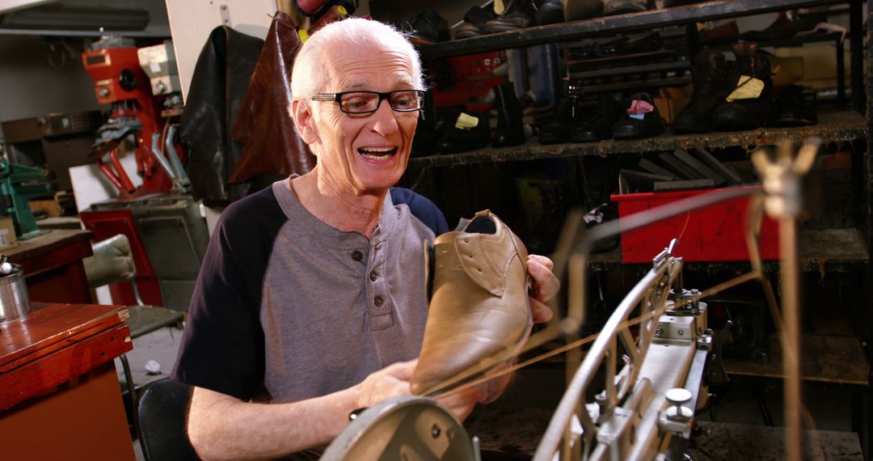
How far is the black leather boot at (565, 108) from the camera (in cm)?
255.3
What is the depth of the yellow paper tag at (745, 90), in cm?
226.4
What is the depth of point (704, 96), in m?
2.350
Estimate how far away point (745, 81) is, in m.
2.260
